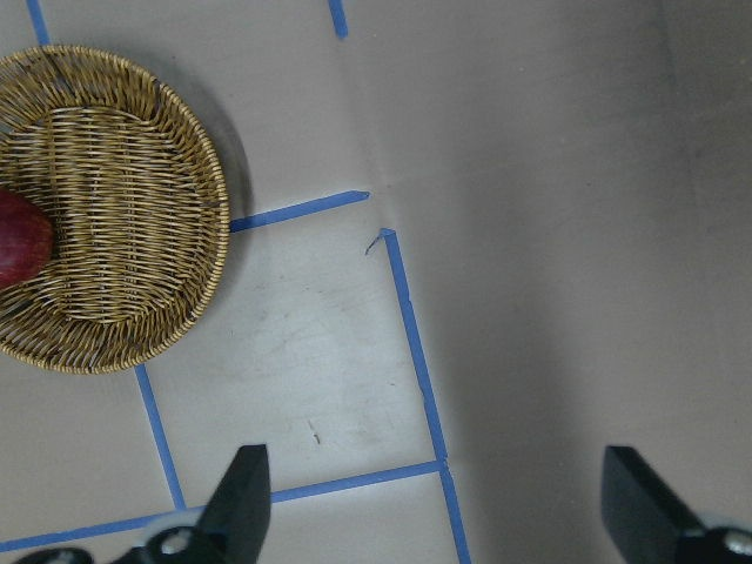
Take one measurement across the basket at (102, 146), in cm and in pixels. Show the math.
Actual size ~ 23.3 cm
Edges: (114, 55), (114, 370)
Size in the image = 370 - 55 = 315 px
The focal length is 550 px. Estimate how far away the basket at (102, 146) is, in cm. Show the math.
Distance from the camera = focal length * actual size / size in the image = 550 * 23.3 / 315 = 40.7 cm
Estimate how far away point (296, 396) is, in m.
0.461
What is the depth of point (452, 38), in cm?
41.1
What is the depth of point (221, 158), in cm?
43.7
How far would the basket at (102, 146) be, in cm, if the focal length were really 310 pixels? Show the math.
Distance from the camera = focal length * actual size / size in the image = 310 * 23.3 / 315 = 22.9 cm
